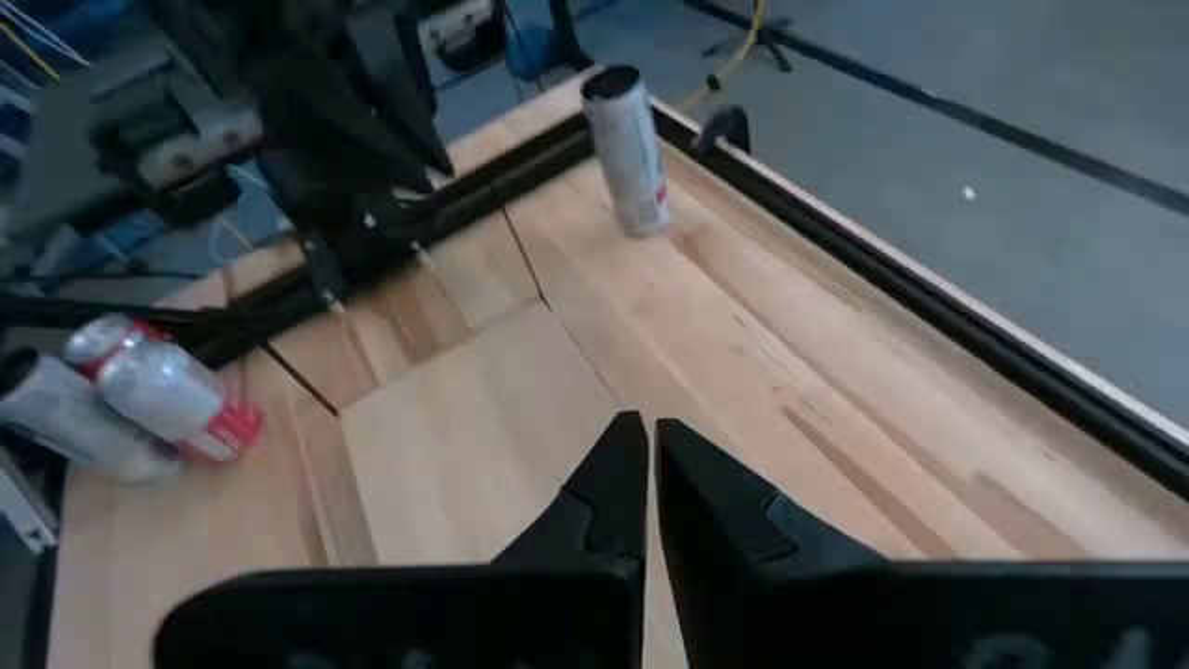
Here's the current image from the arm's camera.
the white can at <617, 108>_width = 0.054 metres
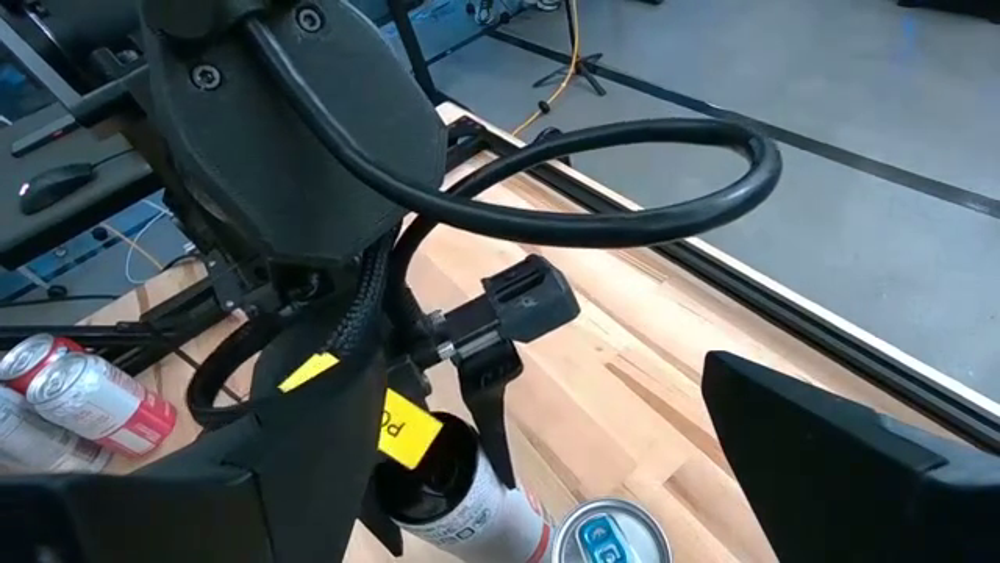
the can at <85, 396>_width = 0.069 metres
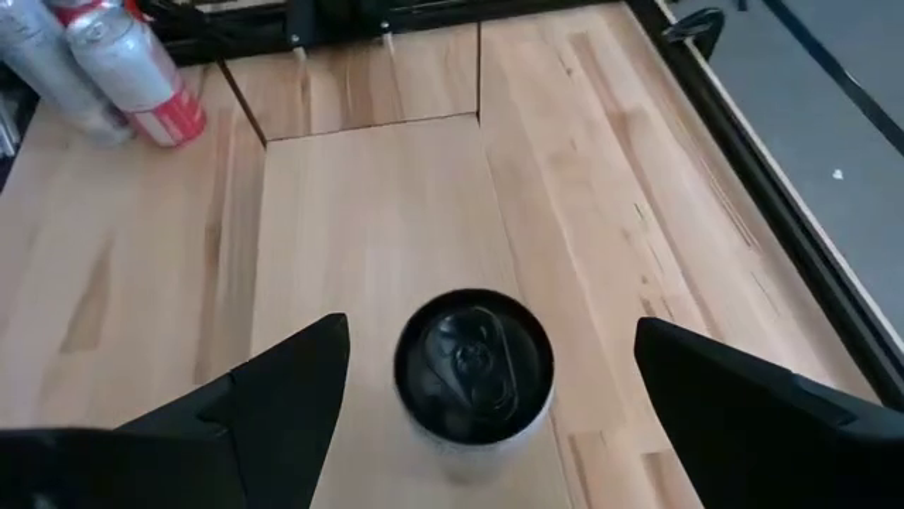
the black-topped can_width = 0.054 metres
